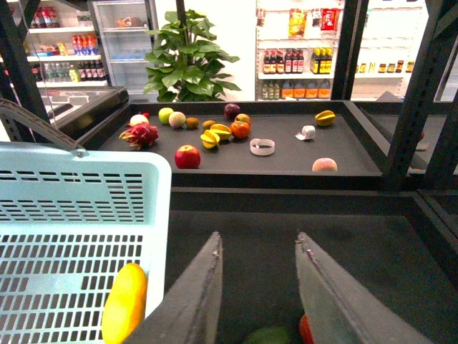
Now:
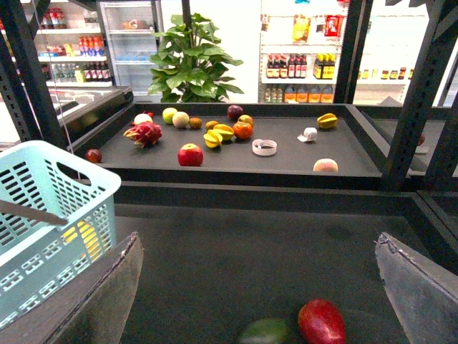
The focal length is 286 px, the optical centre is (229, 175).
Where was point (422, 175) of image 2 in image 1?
[422, 173]
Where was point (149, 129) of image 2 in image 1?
[146, 130]
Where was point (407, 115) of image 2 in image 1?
[407, 115]
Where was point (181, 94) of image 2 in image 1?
[177, 93]
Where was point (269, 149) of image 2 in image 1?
[267, 148]
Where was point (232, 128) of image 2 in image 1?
[230, 128]
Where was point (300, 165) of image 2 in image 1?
[298, 165]
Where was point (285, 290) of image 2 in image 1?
[286, 296]
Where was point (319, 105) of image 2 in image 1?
[317, 102]
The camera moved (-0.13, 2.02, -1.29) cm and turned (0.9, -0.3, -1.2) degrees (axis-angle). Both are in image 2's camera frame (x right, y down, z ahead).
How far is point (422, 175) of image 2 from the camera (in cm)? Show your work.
Match in image 1: (422, 173)
Lens distortion: small
With the camera's turn undone = (422, 173) rotated by (-0.9, 0.3, 1.2) degrees = (424, 182)
Parallax in y = 182 − 175 = 7 px, too small to triangulate
Depth ≈ 85.7 cm
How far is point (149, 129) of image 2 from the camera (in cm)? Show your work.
Match in image 1: (146, 130)
Lens distortion: small
With the camera's turn undone = (146, 130) rotated by (-0.9, 0.3, 1.2) degrees = (149, 133)
Parallax in y = 133 − 129 = 4 px, too small to triangulate
Depth ≈ 121.9 cm
